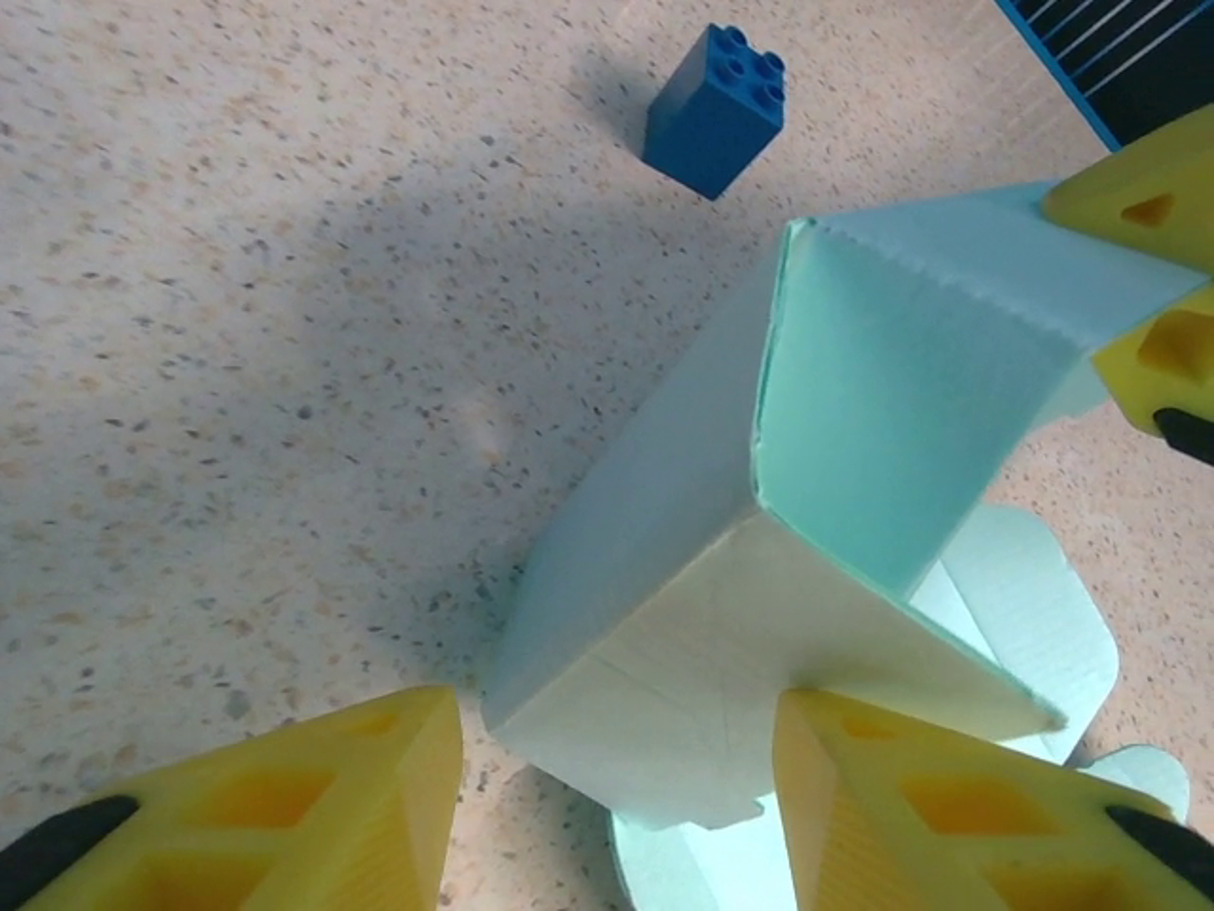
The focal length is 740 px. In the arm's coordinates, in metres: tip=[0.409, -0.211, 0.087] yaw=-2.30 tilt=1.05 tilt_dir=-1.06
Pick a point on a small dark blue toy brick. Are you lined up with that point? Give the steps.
Small dark blue toy brick: at (717, 112)
Going straight down, the gripper lands at: (438, 769)
Error right in the picture ≈ 0.057 m
Error up in the picture ≈ 0.197 m
Picture right, in the arm's axes = (cos(yaw), sin(yaw)) = (cos(-2.30), sin(-2.30)) = (-0.666, -0.746)
Picture up, in the arm's axes = (-sin(yaw), cos(yaw)) = (0.746, -0.666)
Move = error right × picture right + error up × picture up = 0.057 × (-0.666, -0.746) + 0.197 × (0.746, -0.666) = (0.109, -0.174) m
New position = tip + move = (0.409, -0.211) + (0.109, -0.174) = (0.518, -0.385) m
Distance to move = √(0.109² + (-0.174)²) = 0.205 m
Lined up (within 0.02 m)? 0.205 ≥ 0.02, so no
